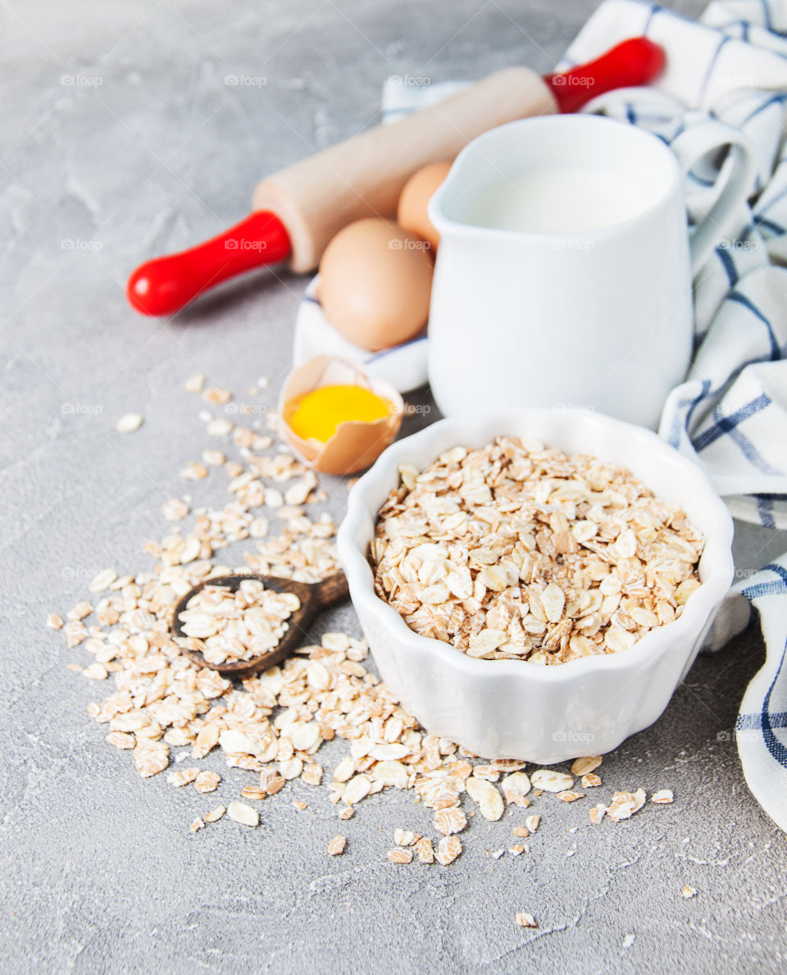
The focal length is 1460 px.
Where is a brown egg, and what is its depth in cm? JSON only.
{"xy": [375, 284], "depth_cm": 59.3}
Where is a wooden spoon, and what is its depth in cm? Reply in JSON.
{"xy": [294, 623], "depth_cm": 53.0}
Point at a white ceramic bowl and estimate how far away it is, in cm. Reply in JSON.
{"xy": [517, 685], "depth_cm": 45.4}
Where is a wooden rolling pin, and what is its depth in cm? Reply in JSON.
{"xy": [373, 174], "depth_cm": 65.9}
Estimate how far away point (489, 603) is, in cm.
47.7
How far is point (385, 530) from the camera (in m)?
0.506
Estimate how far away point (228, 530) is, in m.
0.576
